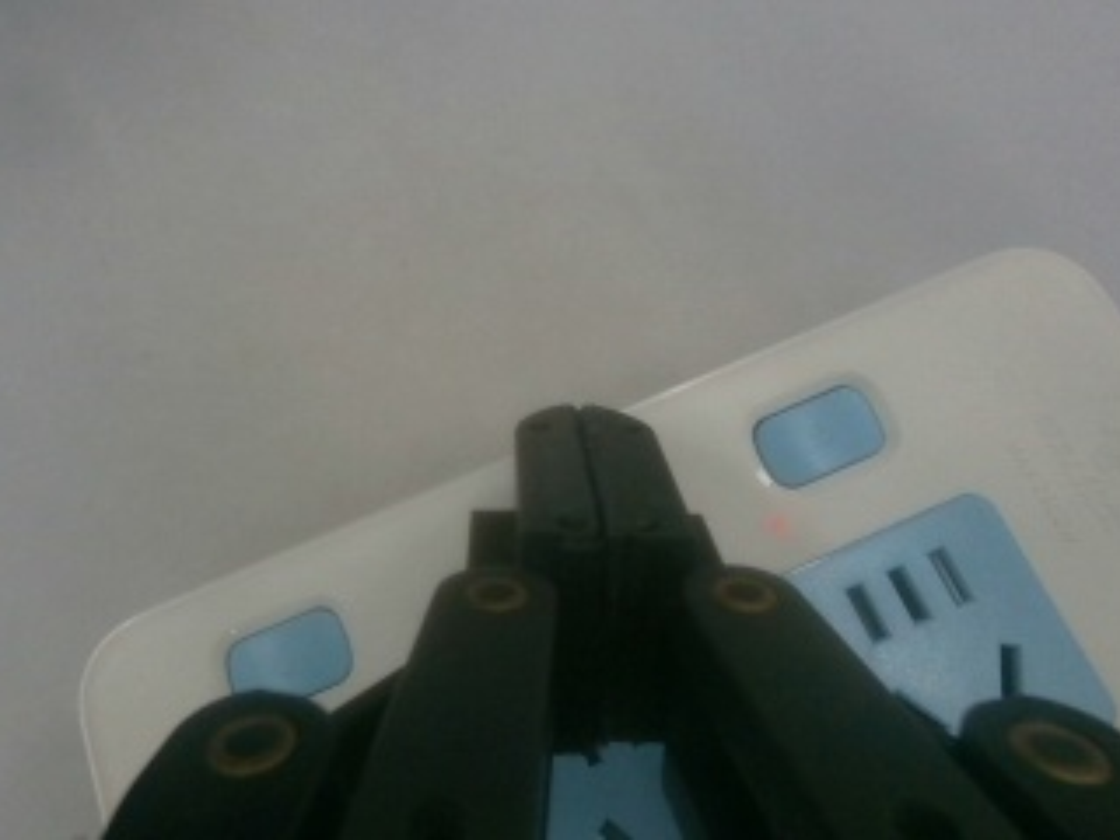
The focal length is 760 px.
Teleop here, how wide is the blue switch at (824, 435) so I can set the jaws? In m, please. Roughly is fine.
0.01 meters
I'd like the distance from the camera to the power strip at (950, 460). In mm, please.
109 millimeters
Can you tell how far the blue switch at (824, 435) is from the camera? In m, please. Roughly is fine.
0.11 meters
